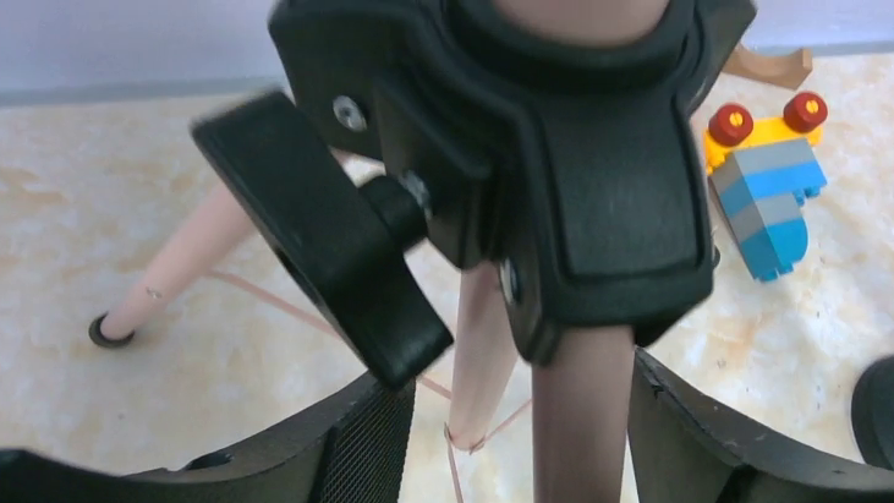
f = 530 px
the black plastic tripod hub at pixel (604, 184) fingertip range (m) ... 0.084
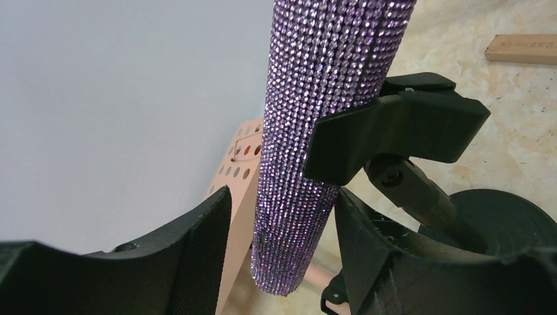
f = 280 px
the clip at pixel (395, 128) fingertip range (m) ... 0.066
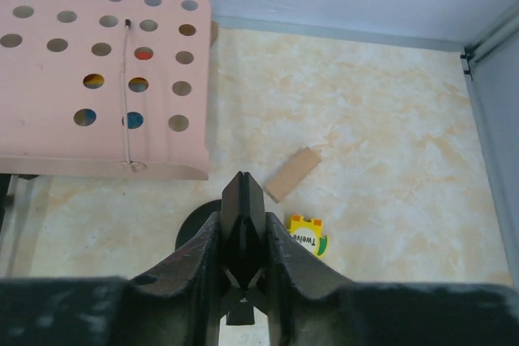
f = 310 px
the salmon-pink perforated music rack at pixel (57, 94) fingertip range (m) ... 0.254
